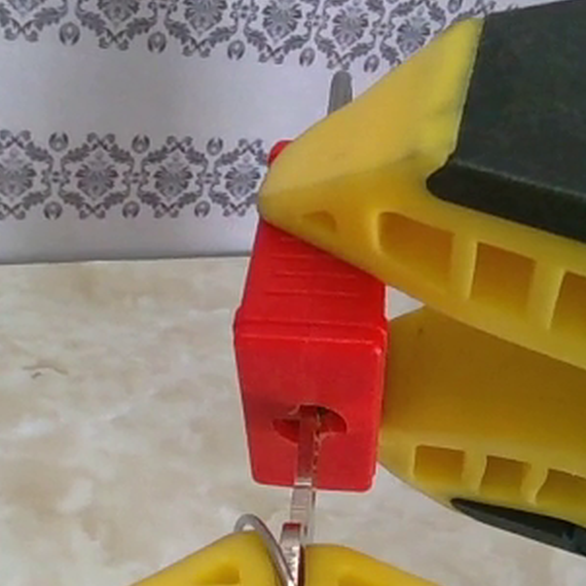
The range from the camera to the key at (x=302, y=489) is 10.3 cm.
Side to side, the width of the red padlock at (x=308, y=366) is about 2.1 cm.
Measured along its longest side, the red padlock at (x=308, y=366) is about 3.2 cm.
